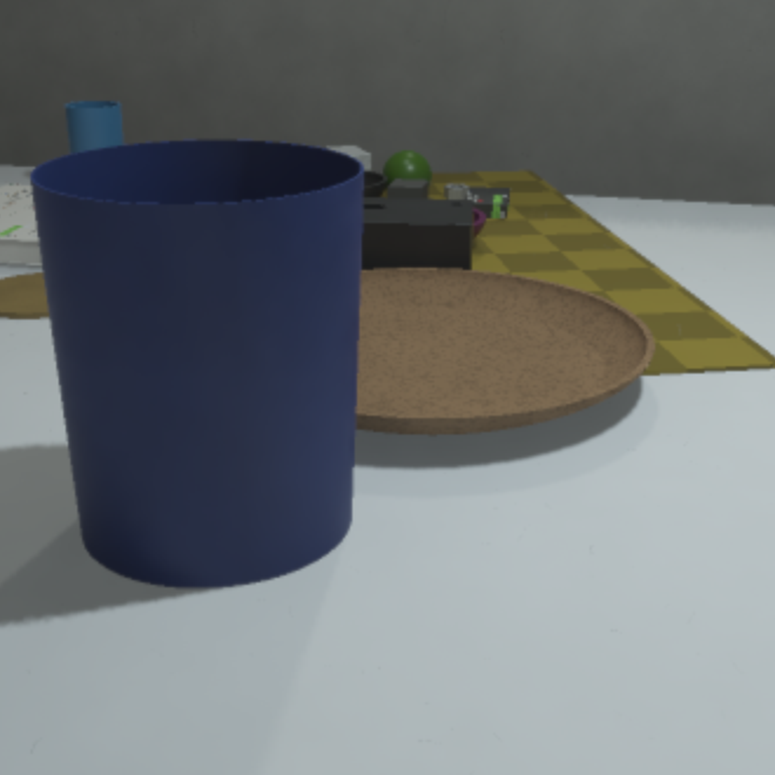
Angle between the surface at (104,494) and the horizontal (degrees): 87°
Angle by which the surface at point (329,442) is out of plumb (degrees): 3°
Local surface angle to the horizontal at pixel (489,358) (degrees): 0°
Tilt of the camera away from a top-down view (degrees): 68°
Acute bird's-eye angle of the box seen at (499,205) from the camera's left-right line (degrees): 82°
